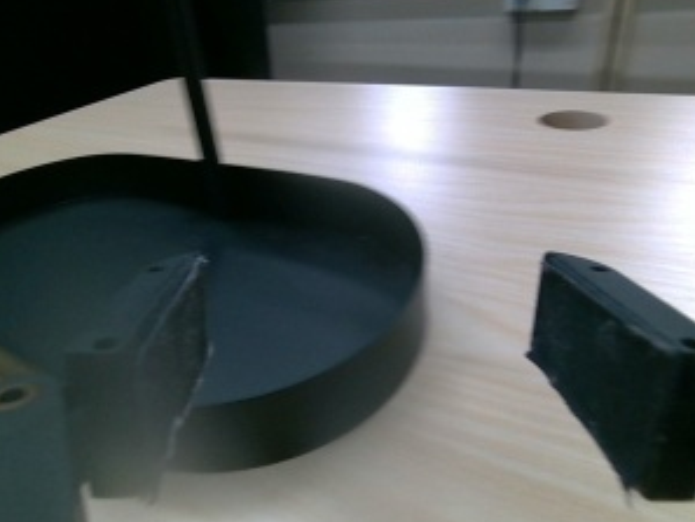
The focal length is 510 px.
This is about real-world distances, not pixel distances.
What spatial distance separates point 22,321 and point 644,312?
0.25m

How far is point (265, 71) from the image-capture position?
1.67 metres

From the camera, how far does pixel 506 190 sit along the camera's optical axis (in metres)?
0.31

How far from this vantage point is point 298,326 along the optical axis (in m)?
0.21

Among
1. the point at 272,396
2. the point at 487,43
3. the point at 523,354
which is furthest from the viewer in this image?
the point at 487,43

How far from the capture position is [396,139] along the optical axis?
15.82 inches

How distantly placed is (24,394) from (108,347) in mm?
11

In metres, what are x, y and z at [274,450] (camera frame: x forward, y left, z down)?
(0.155, 0.022, 0.058)

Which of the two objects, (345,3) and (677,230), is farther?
(345,3)

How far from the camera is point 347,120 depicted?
455 mm

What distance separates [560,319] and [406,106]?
415 mm

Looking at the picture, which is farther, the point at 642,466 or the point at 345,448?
the point at 345,448

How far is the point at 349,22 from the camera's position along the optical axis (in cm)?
154.7

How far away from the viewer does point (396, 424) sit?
0.555 feet

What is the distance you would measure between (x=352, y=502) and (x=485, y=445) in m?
0.04

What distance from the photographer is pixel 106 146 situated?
18.33 inches

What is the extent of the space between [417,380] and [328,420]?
0.137ft

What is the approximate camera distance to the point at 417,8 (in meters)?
1.42

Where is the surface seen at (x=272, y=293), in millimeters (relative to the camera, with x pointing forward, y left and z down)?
(229, 34, 15)

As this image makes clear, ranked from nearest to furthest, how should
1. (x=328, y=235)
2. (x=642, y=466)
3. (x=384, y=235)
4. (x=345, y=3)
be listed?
1. (x=642, y=466)
2. (x=384, y=235)
3. (x=328, y=235)
4. (x=345, y=3)

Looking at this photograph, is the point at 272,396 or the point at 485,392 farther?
the point at 485,392

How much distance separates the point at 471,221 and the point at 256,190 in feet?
0.40

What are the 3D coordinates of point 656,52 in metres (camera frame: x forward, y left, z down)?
(1.212, -0.724, -0.490)
